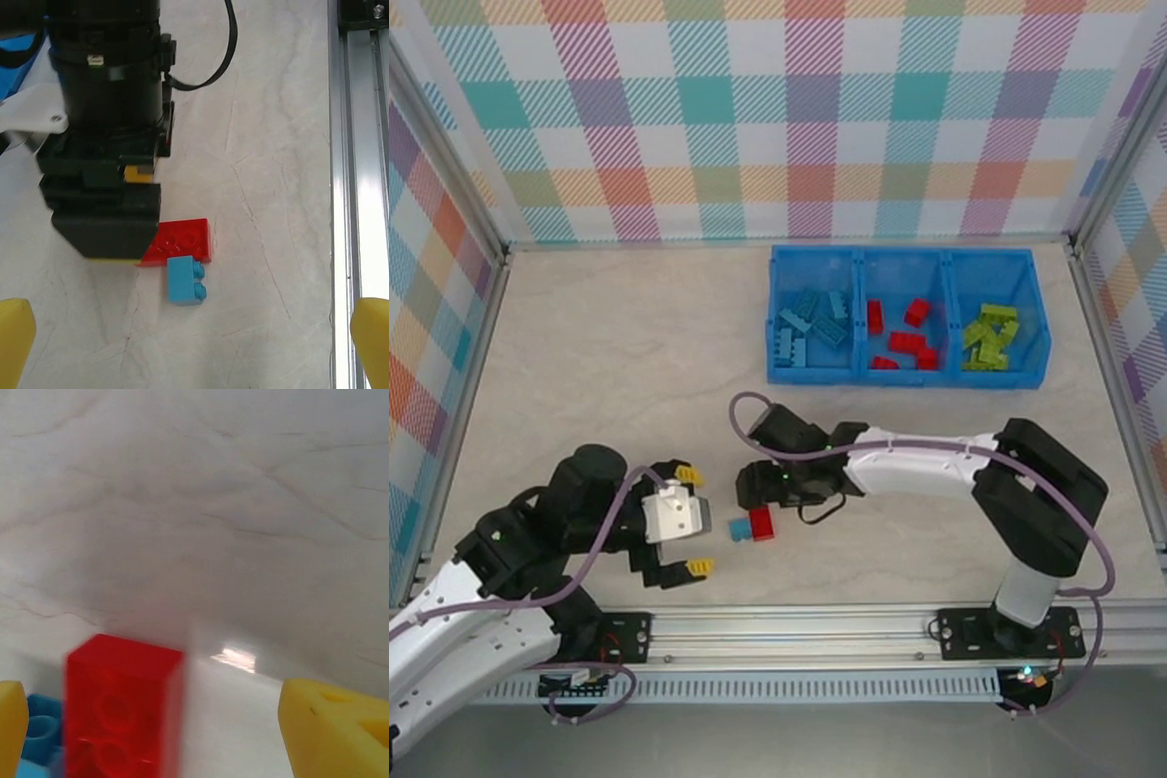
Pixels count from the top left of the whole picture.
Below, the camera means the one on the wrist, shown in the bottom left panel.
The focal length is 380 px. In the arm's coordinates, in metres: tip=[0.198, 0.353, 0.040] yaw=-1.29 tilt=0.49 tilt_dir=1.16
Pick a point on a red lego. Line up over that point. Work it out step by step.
Red lego: at (120, 714)
Going straight down, the gripper lands at: (164, 682)
Offset right in the picture ≈ -0.013 m
Offset up in the picture ≈ -0.012 m
Picture right, in the arm's axes = (cos(yaw), sin(yaw)) = (cos(-1.29), sin(-1.29)) = (0.277, -0.961)
Picture up, in the arm's axes = (-sin(yaw), cos(yaw)) = (0.961, 0.277)
Move = offset right × picture right + offset up × picture up = -0.013 × (0.277, -0.961) + (-0.012) × (0.961, 0.277) = (-0.015, 0.009) m
Goal = tip + move = (0.198, 0.353) + (-0.015, 0.009) = (0.183, 0.362) m
Distance to move = √((-0.015)² + 0.009²) = 0.017 m
Already lined up (within 0.02 m)? 0.017 < 0.02, so yes
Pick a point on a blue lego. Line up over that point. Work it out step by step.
Blue lego: at (40, 728)
Going straight down, the gripper lands at: (164, 682)
Offset right in the picture ≈ -0.048 m
Offset up in the picture ≈ -0.030 m
Picture right, in the arm's axes = (cos(yaw), sin(yaw)) = (cos(-1.29), sin(-1.29)) = (0.277, -0.961)
Picture up, in the arm's axes = (-sin(yaw), cos(yaw)) = (0.961, 0.277)
Move = offset right × picture right + offset up × picture up = -0.048 × (0.277, -0.961) + (-0.030) × (0.961, 0.277) = (-0.042, 0.038) m
Goal = tip + move = (0.198, 0.353) + (-0.042, 0.038) = (0.156, 0.391) m
Distance to move = √((-0.042)² + 0.038²) = 0.057 m
Already lined up (within 0.02 m)? 0.057 ≥ 0.02, so no
